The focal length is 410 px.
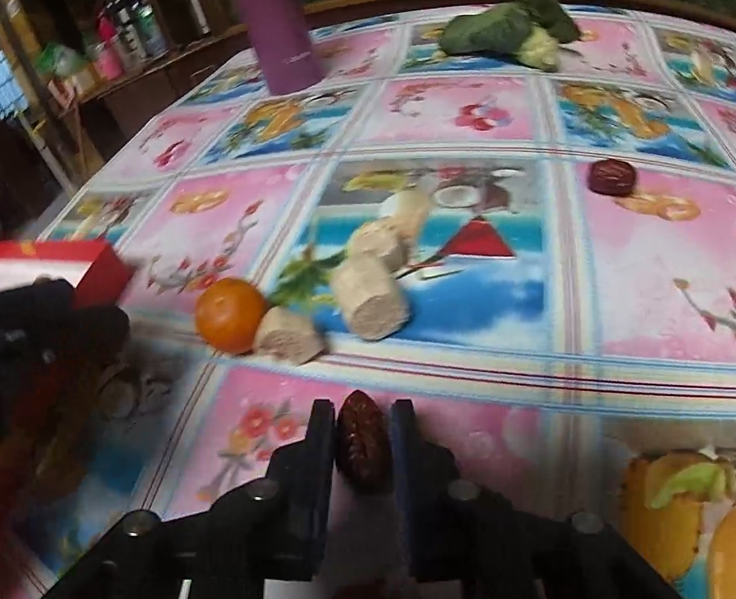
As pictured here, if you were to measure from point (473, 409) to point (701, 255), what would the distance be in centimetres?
13.7

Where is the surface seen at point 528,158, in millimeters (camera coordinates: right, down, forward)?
(93, -82, 214)

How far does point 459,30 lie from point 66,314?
1.319 feet

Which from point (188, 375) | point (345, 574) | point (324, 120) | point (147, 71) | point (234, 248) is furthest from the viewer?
point (147, 71)

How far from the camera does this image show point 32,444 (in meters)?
0.154

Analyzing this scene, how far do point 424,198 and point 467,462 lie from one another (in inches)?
5.40

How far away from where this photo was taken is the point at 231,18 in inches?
45.30

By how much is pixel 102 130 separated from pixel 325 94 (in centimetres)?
195.3

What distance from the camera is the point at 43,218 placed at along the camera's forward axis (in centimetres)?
258.4

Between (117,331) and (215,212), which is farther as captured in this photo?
(215,212)

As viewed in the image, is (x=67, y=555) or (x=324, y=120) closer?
(x=67, y=555)

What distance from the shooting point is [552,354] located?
136 millimetres

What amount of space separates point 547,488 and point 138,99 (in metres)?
1.729

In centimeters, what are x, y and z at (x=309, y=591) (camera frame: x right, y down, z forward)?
(-1.8, 8.9, 10.0)

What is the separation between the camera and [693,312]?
12.9cm

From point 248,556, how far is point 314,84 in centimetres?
42.1

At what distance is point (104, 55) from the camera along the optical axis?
1249 millimetres

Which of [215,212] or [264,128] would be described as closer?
[215,212]

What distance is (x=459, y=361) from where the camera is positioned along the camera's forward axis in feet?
0.470

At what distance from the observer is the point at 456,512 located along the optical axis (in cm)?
7.3

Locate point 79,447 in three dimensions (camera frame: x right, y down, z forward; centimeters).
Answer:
(-14.0, 7.1, 15.2)

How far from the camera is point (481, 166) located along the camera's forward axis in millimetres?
217

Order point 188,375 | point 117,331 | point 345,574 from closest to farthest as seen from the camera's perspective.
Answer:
point 345,574 < point 117,331 < point 188,375
